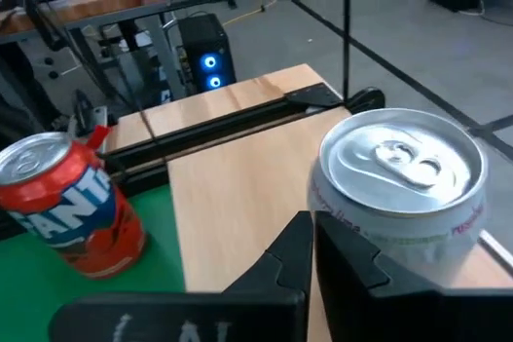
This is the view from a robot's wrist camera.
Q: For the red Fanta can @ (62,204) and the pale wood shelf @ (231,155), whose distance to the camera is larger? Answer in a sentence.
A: Of the red Fanta can @ (62,204) and the pale wood shelf @ (231,155), the more remote from the camera is the pale wood shelf.
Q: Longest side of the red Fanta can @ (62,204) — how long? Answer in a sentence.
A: The overall length of the red Fanta can @ (62,204) works out to 4.9 inches.
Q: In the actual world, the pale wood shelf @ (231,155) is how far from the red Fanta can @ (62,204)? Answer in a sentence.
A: The red Fanta can @ (62,204) lies at a distance from the pale wood shelf @ (231,155) of about 5.6 inches.
